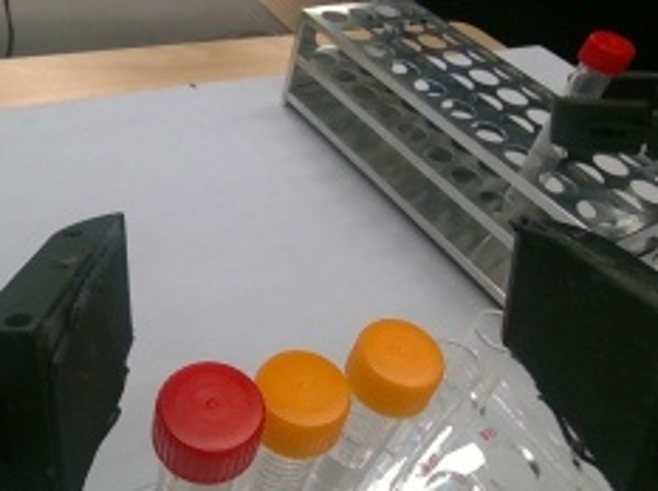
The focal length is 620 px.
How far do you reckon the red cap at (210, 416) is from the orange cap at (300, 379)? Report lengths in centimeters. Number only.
2.4

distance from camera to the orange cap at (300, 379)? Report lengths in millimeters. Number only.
129

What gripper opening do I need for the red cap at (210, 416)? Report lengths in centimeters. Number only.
1.9

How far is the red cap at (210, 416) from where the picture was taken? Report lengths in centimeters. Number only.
11.2

